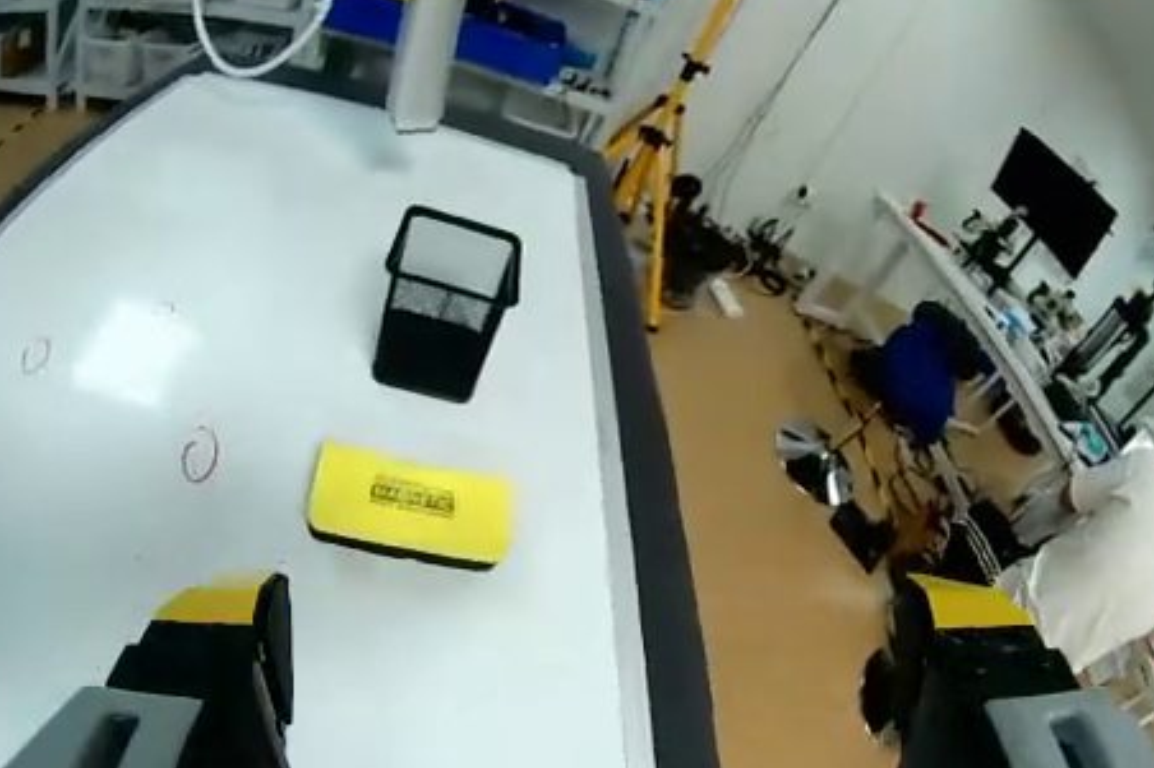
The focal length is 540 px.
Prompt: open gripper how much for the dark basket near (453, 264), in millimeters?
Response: ~67 mm.

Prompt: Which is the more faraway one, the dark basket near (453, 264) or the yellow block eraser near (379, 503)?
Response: The dark basket.

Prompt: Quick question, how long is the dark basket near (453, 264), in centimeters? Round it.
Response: ~12 cm.

